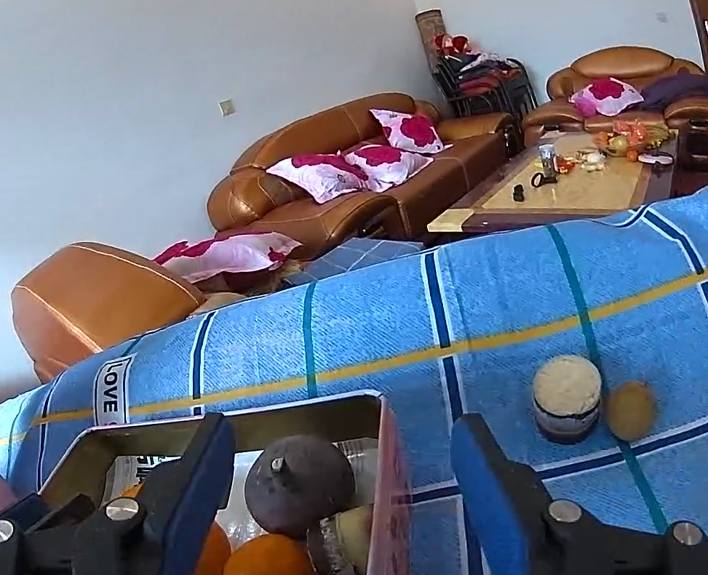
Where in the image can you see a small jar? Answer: (565, 397)
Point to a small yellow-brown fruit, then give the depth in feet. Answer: (630, 409), 0.6 ft
